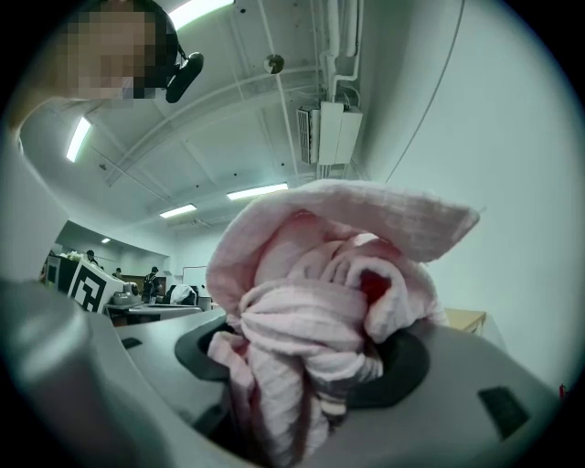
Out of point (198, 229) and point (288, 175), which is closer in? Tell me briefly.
Of point (198, 229) and point (288, 175), the shallower in depth is point (288, 175).
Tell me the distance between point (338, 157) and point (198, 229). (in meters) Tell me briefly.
Taking depth into account, point (338, 157) and point (198, 229) are 4.61 metres apart.
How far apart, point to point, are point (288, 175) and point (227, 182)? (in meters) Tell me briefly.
The real-world distance between point (288, 175) and point (227, 182) is approximately 1.48 metres.
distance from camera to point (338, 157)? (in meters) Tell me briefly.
Point (338, 157) is at a depth of 1.95 metres.
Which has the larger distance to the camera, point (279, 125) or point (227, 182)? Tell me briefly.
Comparing point (279, 125) with point (227, 182), the object at greater depth is point (227, 182).
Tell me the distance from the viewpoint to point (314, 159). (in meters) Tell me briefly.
Relative to the camera, point (314, 159) sits at a depth of 2.05 metres.
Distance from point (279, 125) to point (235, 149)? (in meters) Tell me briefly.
Taking depth into account, point (235, 149) and point (279, 125) are 0.94 metres apart.
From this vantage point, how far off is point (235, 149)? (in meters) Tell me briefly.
The distance from the camera to point (235, 149) is 2.26 metres.
